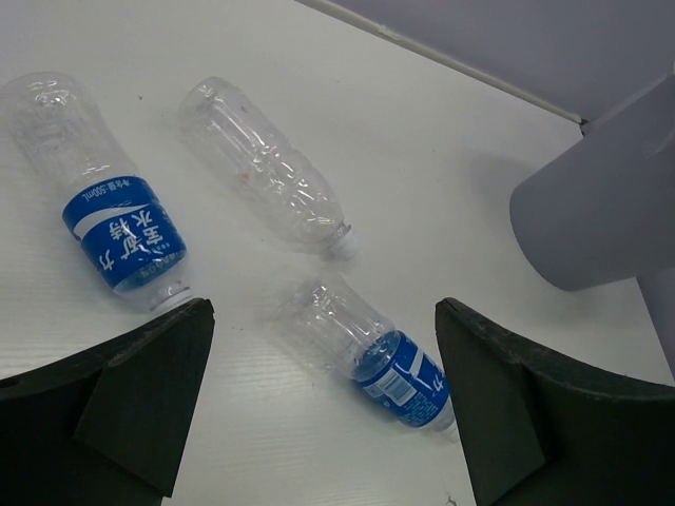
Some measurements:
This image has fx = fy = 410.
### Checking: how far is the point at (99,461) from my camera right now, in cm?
8.1 cm

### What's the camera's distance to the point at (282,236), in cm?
40.8 cm

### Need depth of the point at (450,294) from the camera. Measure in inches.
19.5 in

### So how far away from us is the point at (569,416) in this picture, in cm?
6.4 cm

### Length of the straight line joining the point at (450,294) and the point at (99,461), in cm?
45.2 cm

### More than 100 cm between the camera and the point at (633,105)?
nope

